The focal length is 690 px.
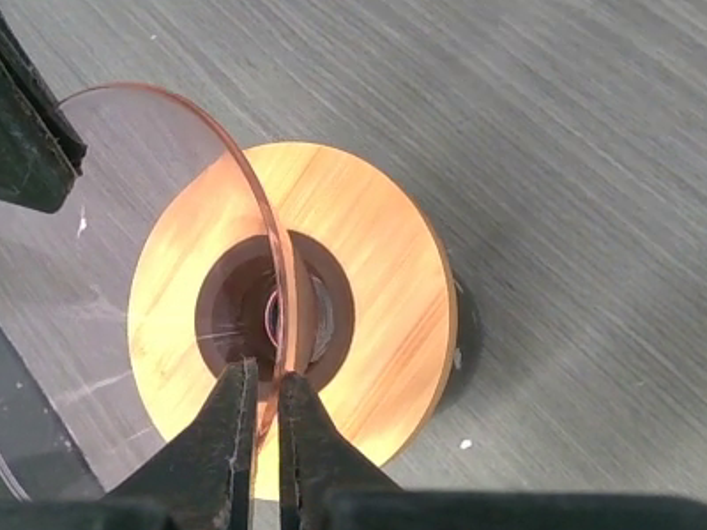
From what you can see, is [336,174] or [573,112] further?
[573,112]

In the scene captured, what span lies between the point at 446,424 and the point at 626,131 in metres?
0.160

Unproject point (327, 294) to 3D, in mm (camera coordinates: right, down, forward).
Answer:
(-8, 9, 220)

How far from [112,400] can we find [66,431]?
1.8 centimetres

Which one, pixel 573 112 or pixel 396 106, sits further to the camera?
pixel 396 106

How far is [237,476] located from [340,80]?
1.055 ft

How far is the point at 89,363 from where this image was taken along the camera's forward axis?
223mm

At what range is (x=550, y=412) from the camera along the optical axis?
32.8cm

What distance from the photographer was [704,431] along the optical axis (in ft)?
1.003

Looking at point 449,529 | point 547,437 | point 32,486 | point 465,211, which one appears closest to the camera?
point 449,529

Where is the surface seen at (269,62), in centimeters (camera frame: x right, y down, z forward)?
(-4.9, -11.7, 40.5)

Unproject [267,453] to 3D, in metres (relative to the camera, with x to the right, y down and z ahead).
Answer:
(-0.027, 0.060, 0.215)

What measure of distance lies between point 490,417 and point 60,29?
1.253ft

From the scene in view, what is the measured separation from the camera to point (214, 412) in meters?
0.113

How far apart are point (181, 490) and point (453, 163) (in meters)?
0.298

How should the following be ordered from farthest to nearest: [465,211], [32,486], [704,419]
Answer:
[465,211]
[704,419]
[32,486]

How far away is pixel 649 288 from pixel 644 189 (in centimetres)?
4.5

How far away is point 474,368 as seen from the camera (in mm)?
343

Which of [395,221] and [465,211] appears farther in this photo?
[465,211]

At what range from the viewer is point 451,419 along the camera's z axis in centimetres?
34.4

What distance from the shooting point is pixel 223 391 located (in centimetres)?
12.7

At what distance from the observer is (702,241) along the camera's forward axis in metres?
0.315

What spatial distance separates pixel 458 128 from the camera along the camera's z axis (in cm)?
36.0
